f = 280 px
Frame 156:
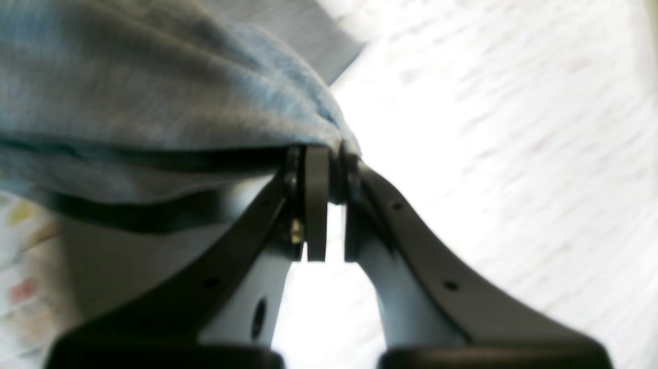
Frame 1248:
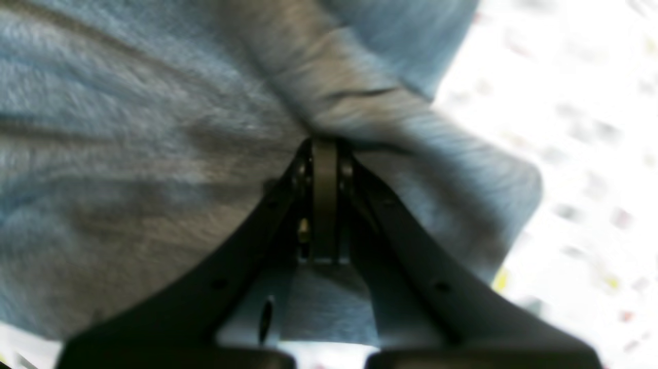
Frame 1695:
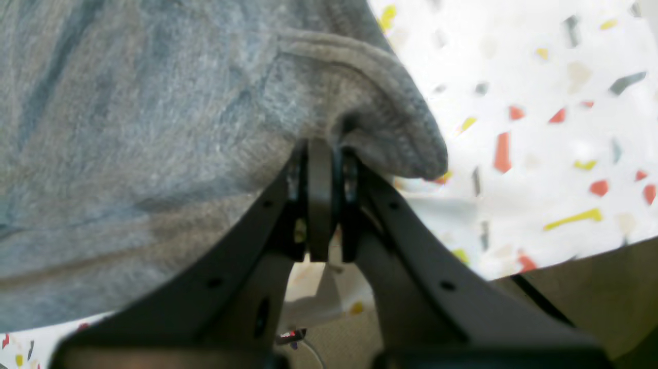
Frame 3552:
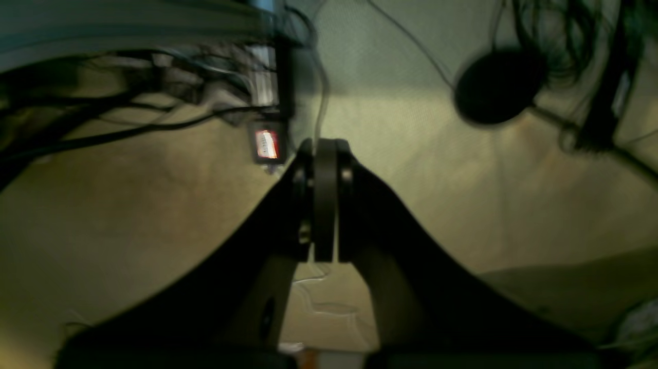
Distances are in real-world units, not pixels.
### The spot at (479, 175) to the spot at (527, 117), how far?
5.9 centimetres

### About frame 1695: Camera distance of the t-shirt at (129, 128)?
14.3 centimetres

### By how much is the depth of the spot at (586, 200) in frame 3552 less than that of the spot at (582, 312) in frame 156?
4.2 centimetres

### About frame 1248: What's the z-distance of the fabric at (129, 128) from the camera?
10.8 centimetres

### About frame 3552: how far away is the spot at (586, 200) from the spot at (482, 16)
19.2 centimetres

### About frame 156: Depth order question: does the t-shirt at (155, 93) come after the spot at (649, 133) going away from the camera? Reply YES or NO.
NO

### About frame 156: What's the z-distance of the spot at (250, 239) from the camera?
7.1 centimetres

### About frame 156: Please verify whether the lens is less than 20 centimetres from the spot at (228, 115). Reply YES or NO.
YES

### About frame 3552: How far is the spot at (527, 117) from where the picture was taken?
22.3 centimetres

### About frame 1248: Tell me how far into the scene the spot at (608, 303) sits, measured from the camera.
13.2 centimetres

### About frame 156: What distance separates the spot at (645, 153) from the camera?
34.2 centimetres

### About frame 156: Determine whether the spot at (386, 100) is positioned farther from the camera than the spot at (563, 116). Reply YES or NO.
NO

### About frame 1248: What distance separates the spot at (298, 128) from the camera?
10.7 centimetres

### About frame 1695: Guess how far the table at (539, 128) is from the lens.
13.5 centimetres

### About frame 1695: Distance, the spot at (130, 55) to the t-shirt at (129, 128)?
3.6 centimetres

